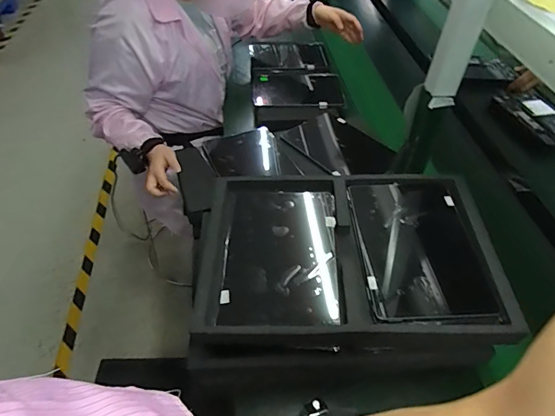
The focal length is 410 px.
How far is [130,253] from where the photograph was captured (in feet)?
5.852

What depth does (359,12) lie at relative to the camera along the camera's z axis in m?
2.214

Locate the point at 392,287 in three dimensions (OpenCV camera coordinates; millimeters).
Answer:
(308, 214, 1097)

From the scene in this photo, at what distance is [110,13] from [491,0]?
31.08 inches

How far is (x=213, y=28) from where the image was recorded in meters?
1.130

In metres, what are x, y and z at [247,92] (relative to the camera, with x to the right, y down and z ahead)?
(-0.092, -0.348, 1.229)

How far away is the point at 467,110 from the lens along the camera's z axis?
143.7 cm

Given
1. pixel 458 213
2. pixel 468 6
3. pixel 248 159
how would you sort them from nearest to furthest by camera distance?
1. pixel 468 6
2. pixel 458 213
3. pixel 248 159

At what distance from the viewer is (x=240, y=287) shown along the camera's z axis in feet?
1.955

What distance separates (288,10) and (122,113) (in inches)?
23.53

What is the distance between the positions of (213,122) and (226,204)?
552 mm

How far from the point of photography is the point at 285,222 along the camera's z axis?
67.3 centimetres

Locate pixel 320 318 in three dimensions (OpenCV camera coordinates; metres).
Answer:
(0.058, 0.150, 0.555)

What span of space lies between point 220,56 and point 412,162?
678 mm

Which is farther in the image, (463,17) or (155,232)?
(155,232)

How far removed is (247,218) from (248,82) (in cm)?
70.8

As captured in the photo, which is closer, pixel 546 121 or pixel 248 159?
pixel 248 159

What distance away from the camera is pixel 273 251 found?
25.02 inches

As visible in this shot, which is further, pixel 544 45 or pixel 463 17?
pixel 463 17

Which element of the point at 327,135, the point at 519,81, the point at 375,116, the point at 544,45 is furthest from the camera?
the point at 375,116

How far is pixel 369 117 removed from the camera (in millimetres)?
1928

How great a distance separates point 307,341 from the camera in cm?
53.9

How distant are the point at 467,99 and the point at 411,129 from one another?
2.731 feet
